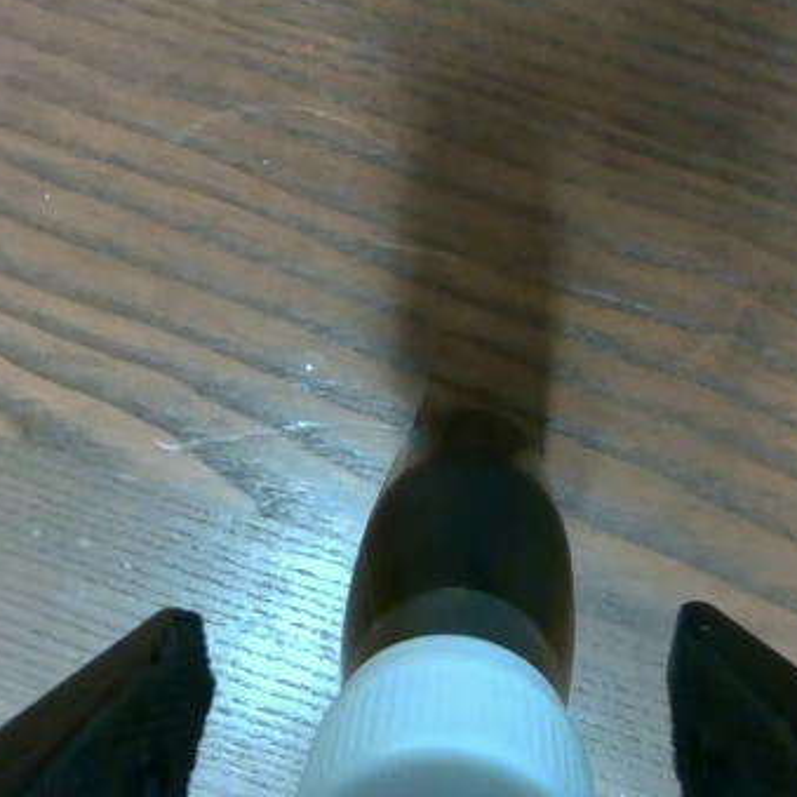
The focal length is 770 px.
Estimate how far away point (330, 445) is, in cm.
17.8
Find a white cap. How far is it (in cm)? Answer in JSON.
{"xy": [447, 725], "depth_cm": 6.8}
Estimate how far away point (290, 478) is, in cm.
18.0
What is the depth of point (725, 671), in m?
0.077
